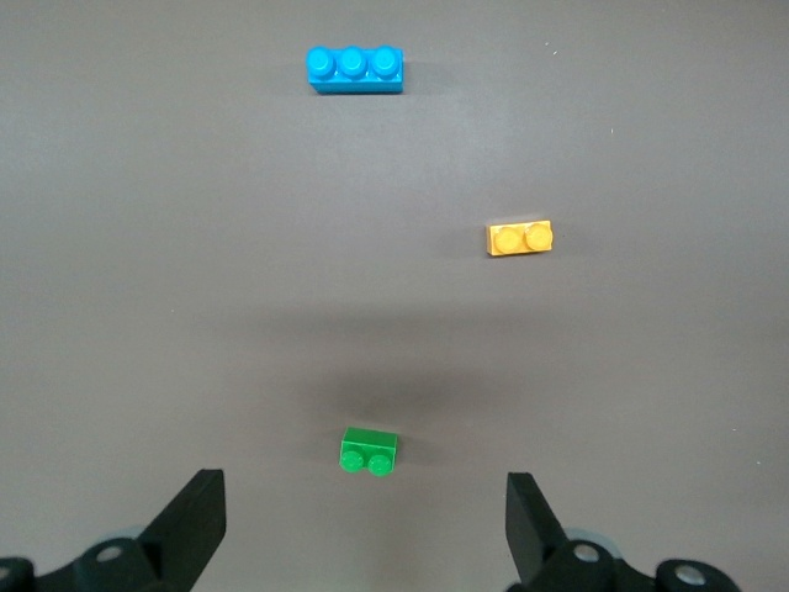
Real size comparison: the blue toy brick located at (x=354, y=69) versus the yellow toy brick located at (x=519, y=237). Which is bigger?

In actual size, the bigger of the yellow toy brick located at (x=519, y=237) and the blue toy brick located at (x=354, y=69) is the blue toy brick.

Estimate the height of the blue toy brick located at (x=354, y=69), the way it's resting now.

In this pose, the height of the blue toy brick located at (x=354, y=69) is 2.0 inches.

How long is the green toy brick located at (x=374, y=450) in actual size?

End to end, the green toy brick located at (x=374, y=450) spans about 2.4 inches.

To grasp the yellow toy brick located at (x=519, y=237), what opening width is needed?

The yellow toy brick located at (x=519, y=237) has a width of 1.3 inches.

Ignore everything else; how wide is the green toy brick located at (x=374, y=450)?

In reality, the green toy brick located at (x=374, y=450) is 1.7 inches wide.

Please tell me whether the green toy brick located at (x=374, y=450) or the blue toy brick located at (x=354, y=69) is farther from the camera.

Seen from the camera, of the green toy brick located at (x=374, y=450) and the blue toy brick located at (x=354, y=69) the further one is the green toy brick.

